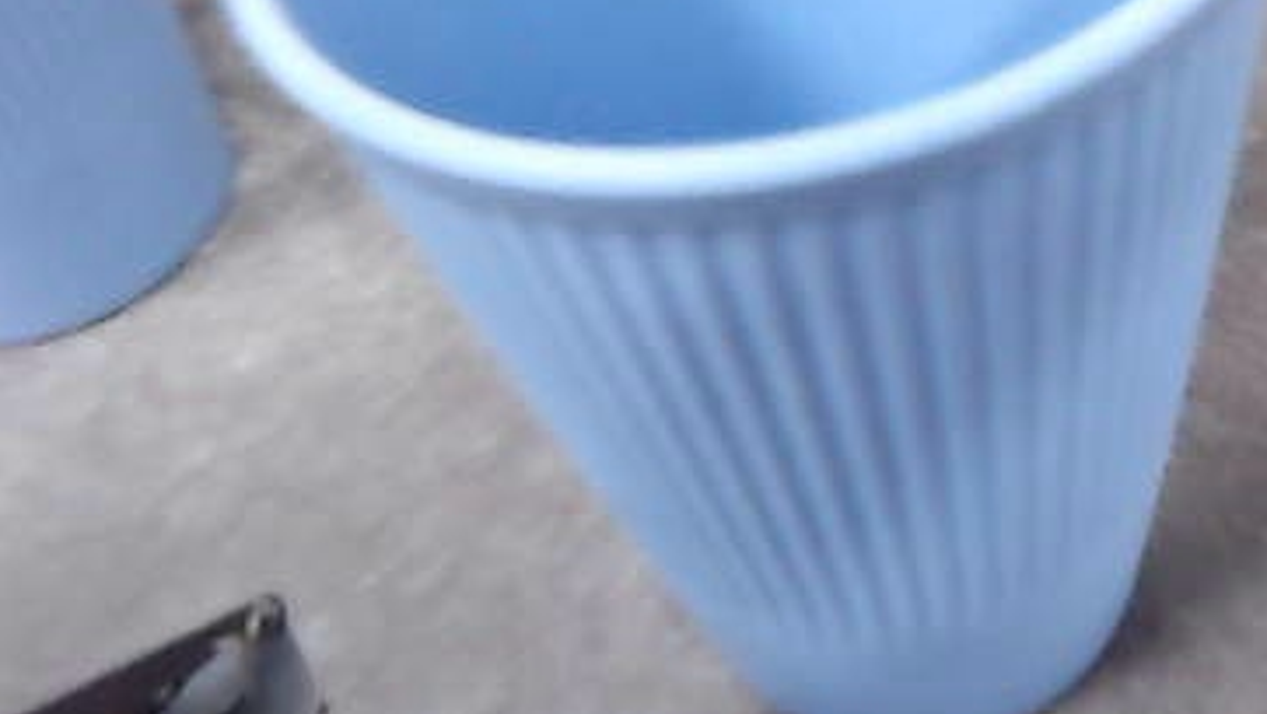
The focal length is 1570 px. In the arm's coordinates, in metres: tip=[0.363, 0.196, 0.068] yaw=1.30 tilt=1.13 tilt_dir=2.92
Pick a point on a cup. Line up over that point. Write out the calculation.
Cup: pixel (796, 173)
Spot straight below the gripper: (859, 645)
Error right in the image ≈ 0.001 m
Error up in the image ≈ 0.000 m
Image right, in the arm's axes = (cos(yaw), sin(yaw)) = (cos(1.30), sin(1.30)) = (0.267, 0.964)
Image up, in the arm's axes = (-sin(yaw), cos(yaw)) = (-0.964, 0.267)
Move = error right * image right + error up * image up = 0.001 * (0.267, 0.964) + 0.000 * (-0.964, 0.267) = (0.000, 0.001) m
Target = tip + move = (0.363, 0.196) + (0.000, 0.001) = (0.363, 0.197) m
Length of the move = sqrt(0.000^2 + 0.001^2) = 0.001 m
Lined up before moving (within 0.02 m)? 0.001 < 0.02, so yes
